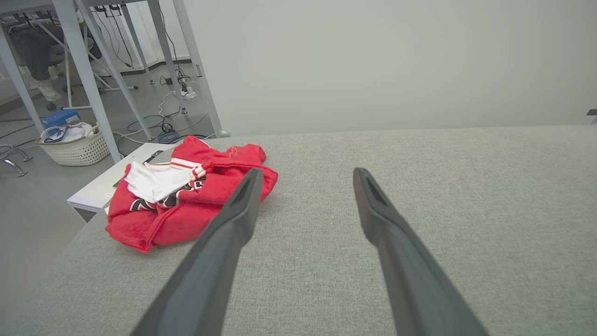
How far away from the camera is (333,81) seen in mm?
631

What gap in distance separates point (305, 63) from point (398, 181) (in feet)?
1.41

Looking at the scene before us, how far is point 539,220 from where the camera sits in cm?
24.6

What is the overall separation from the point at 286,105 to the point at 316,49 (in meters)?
0.18

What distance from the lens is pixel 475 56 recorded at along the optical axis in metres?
0.56

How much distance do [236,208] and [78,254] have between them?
0.34m

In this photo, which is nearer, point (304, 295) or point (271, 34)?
point (304, 295)

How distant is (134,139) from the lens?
1.30 metres

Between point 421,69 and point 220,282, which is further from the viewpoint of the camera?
point 421,69

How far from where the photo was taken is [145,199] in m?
0.28

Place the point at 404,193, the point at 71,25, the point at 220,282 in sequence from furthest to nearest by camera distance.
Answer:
the point at 71,25
the point at 404,193
the point at 220,282

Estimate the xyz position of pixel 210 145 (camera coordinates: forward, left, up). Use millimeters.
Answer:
(472, 182, 32)

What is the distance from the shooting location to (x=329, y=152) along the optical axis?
1.285 ft

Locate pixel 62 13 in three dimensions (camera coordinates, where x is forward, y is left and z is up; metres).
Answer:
(0.703, 0.783, 0.490)

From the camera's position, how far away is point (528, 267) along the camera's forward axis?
0.21m

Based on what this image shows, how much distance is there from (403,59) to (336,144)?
1.147 feet

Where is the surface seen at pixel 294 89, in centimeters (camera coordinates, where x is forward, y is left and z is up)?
(65.3, 0.9, 20.3)

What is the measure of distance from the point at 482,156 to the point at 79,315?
0.55m

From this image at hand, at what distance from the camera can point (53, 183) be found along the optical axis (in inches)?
40.95

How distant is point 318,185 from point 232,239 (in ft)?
0.83

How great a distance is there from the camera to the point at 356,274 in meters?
0.22

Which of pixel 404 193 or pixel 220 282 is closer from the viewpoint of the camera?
pixel 220 282

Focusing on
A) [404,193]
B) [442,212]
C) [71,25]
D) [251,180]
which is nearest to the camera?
[251,180]
